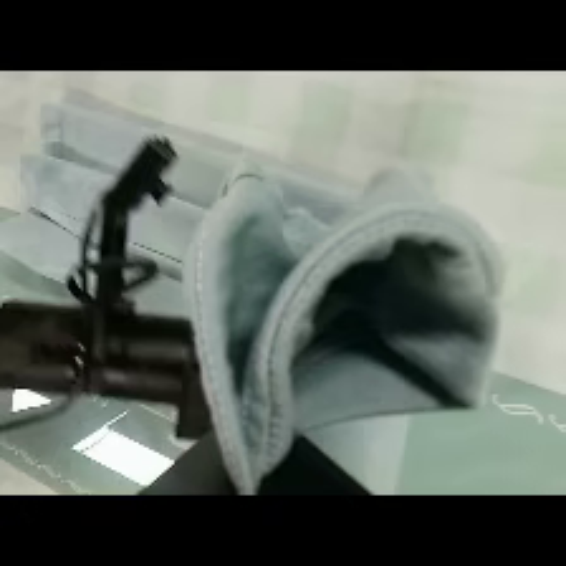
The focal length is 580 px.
- Check which of the point at 531,327 and the point at 205,198 is farther from the camera.
= point at 205,198
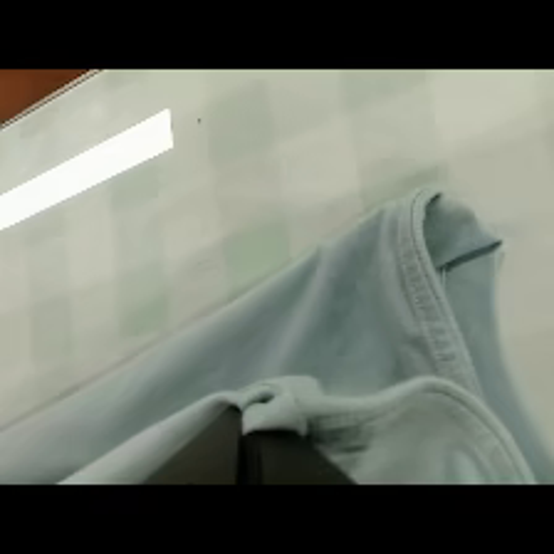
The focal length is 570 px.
- Check which of the point at 189,90 and the point at 500,171 is farther from the camera.
= point at 189,90
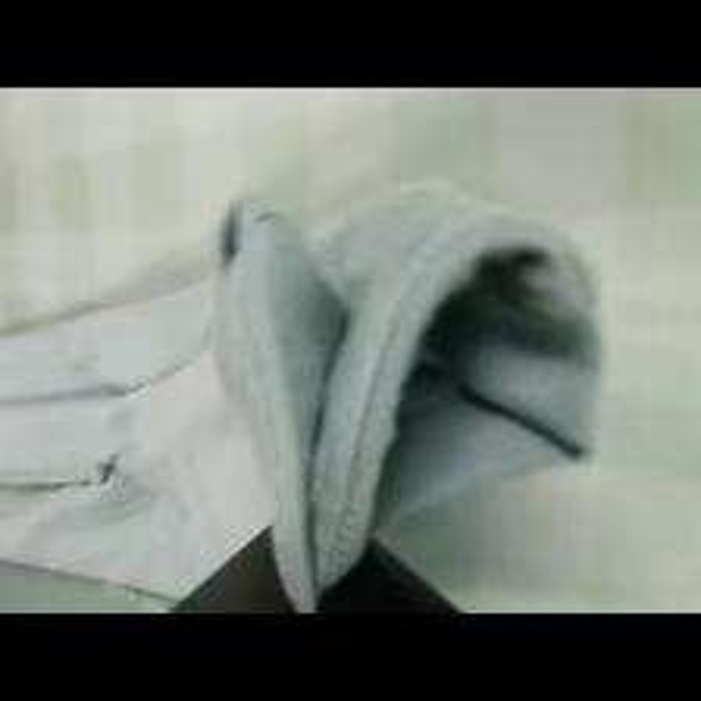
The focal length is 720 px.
- Check which of the point at 380,192 and the point at 530,176 is farther from the camera.
= point at 380,192
